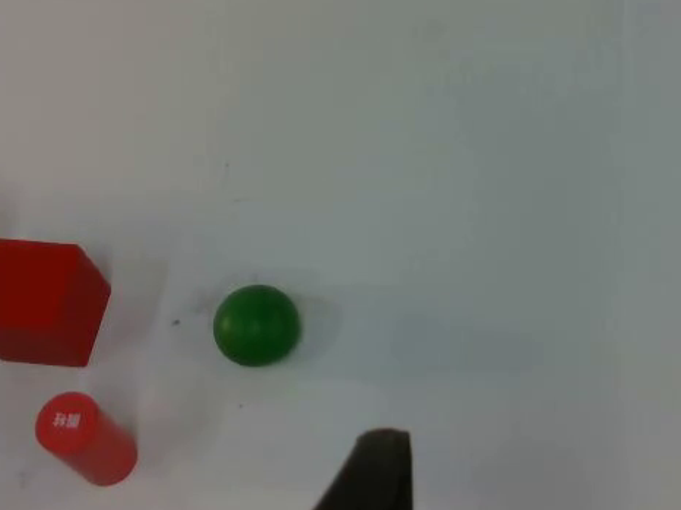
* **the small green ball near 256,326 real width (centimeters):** 4.5
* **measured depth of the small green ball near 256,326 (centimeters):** 45.5
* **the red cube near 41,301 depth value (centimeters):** 44.7
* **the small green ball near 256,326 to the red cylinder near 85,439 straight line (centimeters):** 9.5
